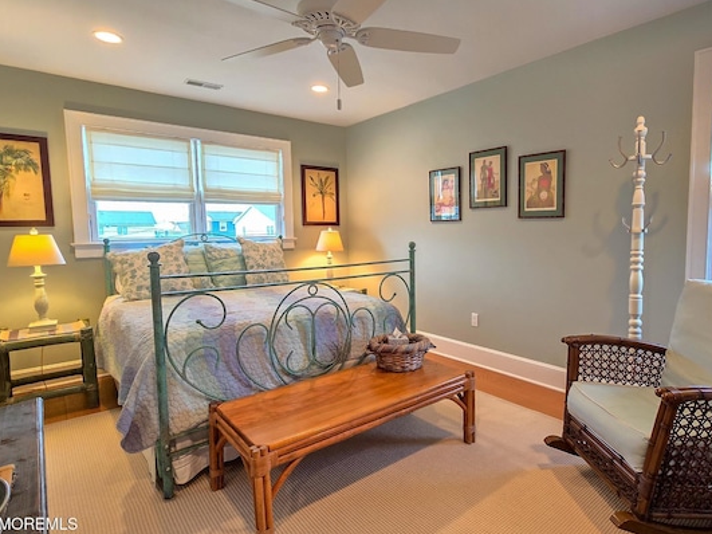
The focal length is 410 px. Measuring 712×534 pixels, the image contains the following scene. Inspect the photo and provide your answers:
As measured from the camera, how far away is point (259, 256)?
3.64 m

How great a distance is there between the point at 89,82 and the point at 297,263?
247cm

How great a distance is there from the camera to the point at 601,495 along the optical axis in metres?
1.85

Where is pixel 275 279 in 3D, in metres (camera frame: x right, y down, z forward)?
(-0.71, 0.11, 3.63)

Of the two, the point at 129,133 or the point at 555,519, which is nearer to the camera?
the point at 555,519

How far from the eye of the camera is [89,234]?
350cm

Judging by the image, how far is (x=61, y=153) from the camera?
3352 mm

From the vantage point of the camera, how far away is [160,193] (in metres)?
3.81

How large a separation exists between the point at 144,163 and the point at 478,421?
3.49m

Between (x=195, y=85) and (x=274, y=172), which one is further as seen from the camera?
(x=274, y=172)

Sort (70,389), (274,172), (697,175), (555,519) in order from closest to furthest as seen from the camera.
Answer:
(555,519), (697,175), (70,389), (274,172)

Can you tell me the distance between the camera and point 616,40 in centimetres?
259

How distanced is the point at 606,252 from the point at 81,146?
13.5 feet

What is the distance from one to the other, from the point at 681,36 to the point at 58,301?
4.74 m

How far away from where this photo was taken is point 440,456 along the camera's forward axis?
87.2 inches

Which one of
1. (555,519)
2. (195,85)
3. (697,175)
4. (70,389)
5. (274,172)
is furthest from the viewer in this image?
(274,172)

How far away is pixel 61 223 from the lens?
11.1ft

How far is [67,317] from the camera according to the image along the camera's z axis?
11.3ft

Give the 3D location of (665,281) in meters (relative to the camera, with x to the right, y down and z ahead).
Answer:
(1.95, 0.09, 2.48)

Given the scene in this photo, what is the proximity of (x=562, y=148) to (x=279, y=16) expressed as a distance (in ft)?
7.07

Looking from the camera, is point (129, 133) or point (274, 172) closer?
point (129, 133)

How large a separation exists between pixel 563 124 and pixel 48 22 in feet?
11.1

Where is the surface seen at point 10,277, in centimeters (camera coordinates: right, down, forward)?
(-263, 8, 322)
